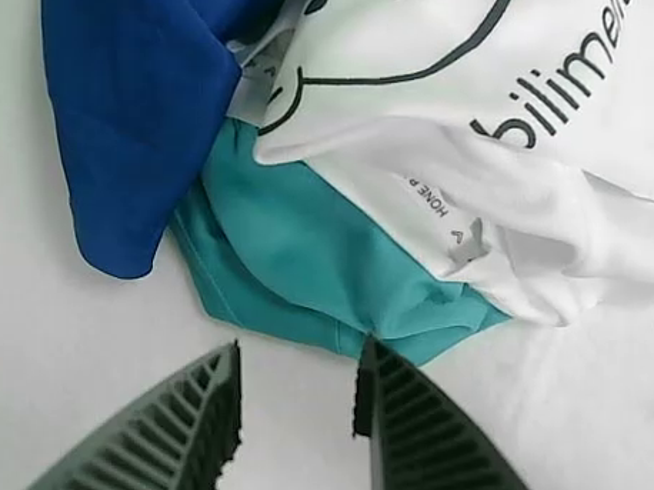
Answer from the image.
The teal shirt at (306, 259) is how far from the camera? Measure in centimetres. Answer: about 25.8 cm
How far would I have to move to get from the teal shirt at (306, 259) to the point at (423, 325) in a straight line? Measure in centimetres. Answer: about 5.2 cm
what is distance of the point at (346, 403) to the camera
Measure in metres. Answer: about 0.289 m
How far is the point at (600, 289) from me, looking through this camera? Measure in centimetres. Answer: about 25.9 cm
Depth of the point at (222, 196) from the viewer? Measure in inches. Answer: about 10.4 in
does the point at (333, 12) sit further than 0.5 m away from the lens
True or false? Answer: false
